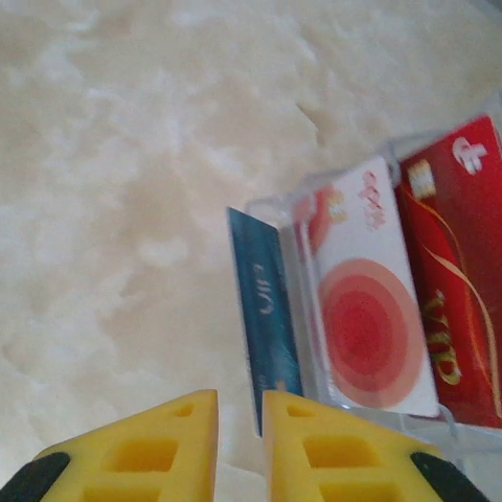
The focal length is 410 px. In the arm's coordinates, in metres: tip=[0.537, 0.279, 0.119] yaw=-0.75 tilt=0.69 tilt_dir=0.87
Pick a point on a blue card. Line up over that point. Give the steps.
Blue card: pixel (265, 314)
Going straight down, the gripper lands at: (248, 381)
Gap right in the image ≈ 0.007 m
Gap up in the image ≈ 0.029 m
Image right, in the arm's axes = (cos(yaw), sin(yaw)) = (cos(-0.75), sin(-0.75)) = (0.732, -0.682)
Image up, in the arm's axes = (-sin(yaw), cos(yaw)) = (0.682, 0.732)
Move = gap right × image right + gap up × image up = 0.007 × (0.732, -0.682) + 0.029 × (0.682, 0.732) = (0.025, 0.016) m
New position = tip + move = (0.537, 0.279) + (0.025, 0.016) = (0.562, 0.295) m
Length of the move = √(0.025² + 0.016²) = 0.030 m
Lined up to begin with (within 0.02 m)? 0.030 ≥ 0.02, so no
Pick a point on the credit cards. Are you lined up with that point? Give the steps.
Credit cards: pixel (363, 303)
Going straight down, the gripper lands at: (248, 381)
Gap right in the image ≈ 0.042 m
Gap up in the image ≈ 0.030 m
Image right, in the arm's axes = (cos(yaw), sin(yaw)) = (cos(-0.75), sin(-0.75)) = (0.732, -0.682)
Image up, in the arm's axes = (-sin(yaw), cos(yaw)) = (0.682, 0.732)
Move = gap right × image right + gap up × image up = 0.042 × (0.732, -0.682) + 0.030 × (0.682, 0.732) = (0.051, -0.007) m
New position = tip + move = (0.537, 0.279) + (0.051, -0.007) = (0.588, 0.272) m
Length of the move = √(0.051² + (-0.007)²) = 0.051 m
Lined up (within 0.02 m)? 0.051 ≥ 0.02, so no
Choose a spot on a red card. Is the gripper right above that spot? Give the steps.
Red card: pixel (479, 292)
Going straight down, the gripper lands at: (248, 381)
Gap right in the image ≈ 0.070 m
Gap up in the image ≈ 0.030 m
Image right, in the arm's axes = (cos(yaw), sin(yaw)) = (cos(-0.75), sin(-0.75)) = (0.732, -0.682)
Image up, in the arm's axes = (-sin(yaw), cos(yaw)) = (0.682, 0.732)
Move = gap right × image right + gap up × image up = 0.070 × (0.732, -0.682) + 0.030 × (0.682, 0.732) = (0.072, -0.026) m
New position = tip + move = (0.537, 0.279) + (0.072, -0.026) = (0.609, 0.253) m
Length of the move = √(0.072² + (-0.026)²) = 0.077 m
Lined up (within 0.02 m)? 0.077 ≥ 0.02, so no
